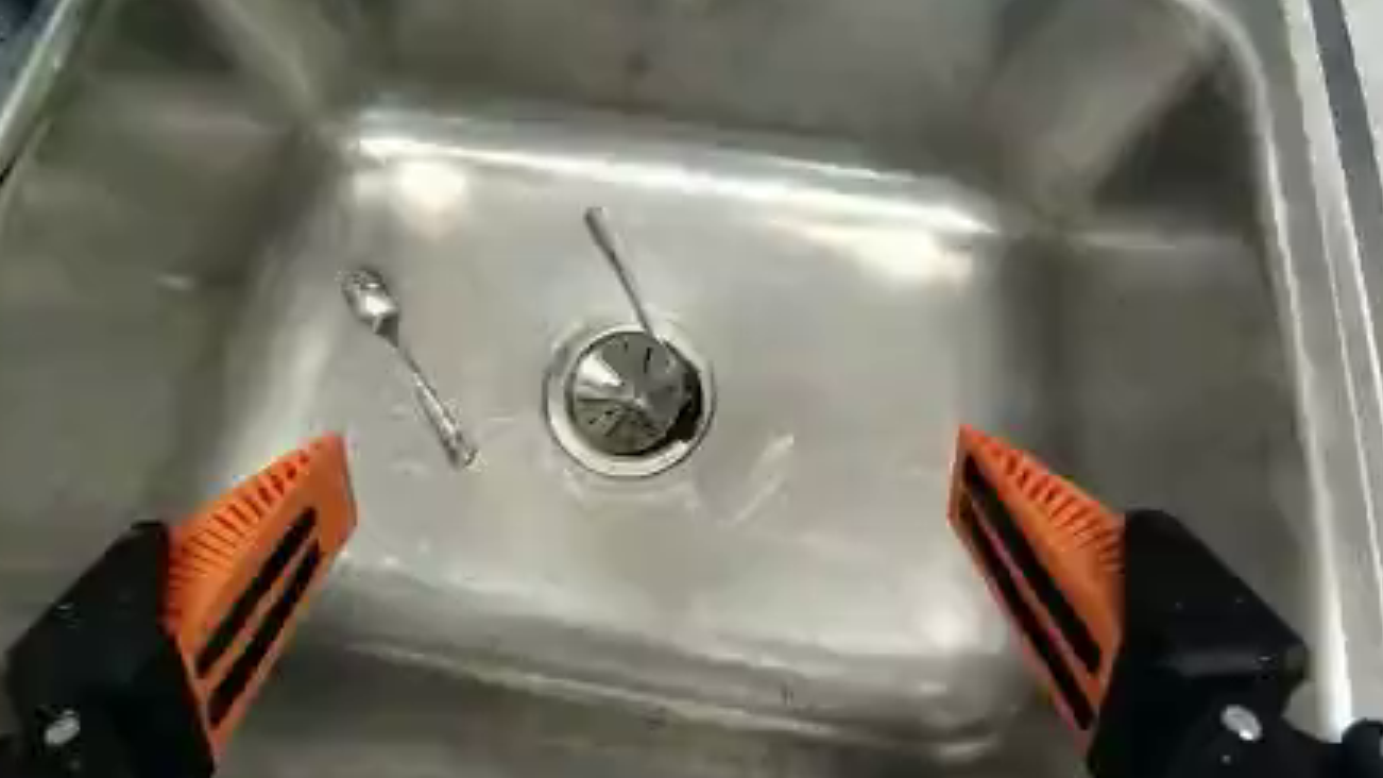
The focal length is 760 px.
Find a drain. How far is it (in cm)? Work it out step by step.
Position in the image: (626, 390)
Edges: (546, 401), (712, 401)
Apparent span = 712 - 546 = 166 px
Real span ≈ 11.1 cm
Depth = focal length · real span / apparent span = 760 · 11.1 / 166 = 50.8 cm
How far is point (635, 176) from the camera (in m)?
0.543
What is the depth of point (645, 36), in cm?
46.3
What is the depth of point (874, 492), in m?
0.482
